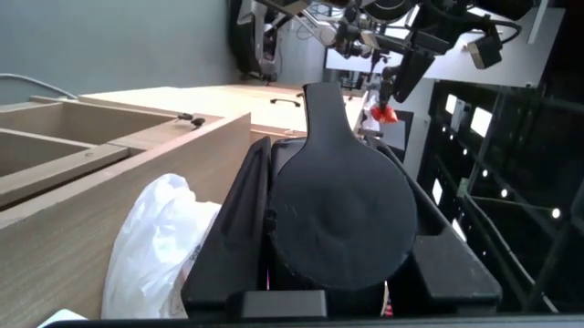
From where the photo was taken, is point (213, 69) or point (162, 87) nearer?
point (162, 87)

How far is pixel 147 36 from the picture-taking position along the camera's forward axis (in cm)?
135.6

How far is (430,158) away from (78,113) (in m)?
6.521

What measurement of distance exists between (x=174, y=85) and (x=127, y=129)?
848mm

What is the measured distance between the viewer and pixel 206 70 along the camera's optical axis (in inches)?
74.48

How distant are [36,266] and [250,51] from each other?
206.1 centimetres

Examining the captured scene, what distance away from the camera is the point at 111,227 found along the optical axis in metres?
0.384

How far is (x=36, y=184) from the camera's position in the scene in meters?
0.369

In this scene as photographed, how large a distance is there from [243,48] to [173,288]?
79.69 inches

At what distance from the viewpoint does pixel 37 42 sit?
0.920 m

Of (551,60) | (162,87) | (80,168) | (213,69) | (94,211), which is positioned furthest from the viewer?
(551,60)

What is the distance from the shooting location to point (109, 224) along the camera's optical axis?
0.380 m

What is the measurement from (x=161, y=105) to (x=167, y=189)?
2.222ft

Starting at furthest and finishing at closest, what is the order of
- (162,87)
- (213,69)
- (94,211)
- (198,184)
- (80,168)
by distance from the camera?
1. (213,69)
2. (162,87)
3. (198,184)
4. (80,168)
5. (94,211)

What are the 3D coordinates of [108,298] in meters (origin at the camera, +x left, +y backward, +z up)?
(0.233, -0.374, -0.172)

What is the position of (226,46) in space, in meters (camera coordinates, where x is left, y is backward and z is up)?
(0.456, -2.072, 0.812)

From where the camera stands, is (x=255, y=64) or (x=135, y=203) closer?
(x=135, y=203)

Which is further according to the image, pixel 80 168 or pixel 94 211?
pixel 80 168

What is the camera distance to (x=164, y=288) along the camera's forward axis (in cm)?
37.0

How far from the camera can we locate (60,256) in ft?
1.053

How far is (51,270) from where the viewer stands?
1.027 ft

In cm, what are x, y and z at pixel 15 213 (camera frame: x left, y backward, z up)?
(26.0, -27.8, -4.8)

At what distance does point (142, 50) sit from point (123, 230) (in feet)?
4.014
